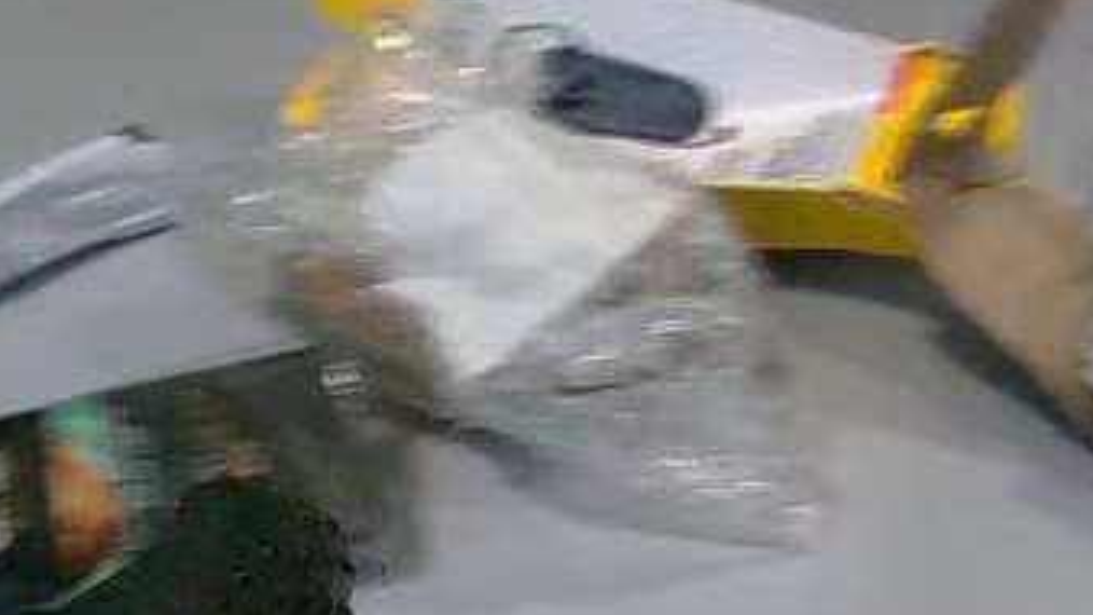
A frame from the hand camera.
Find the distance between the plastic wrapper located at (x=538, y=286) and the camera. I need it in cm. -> Looks like 26.0 cm.
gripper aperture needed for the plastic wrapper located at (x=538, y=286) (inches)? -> Close to 2.8 in.
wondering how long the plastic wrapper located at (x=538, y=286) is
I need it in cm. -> 13.3 cm.
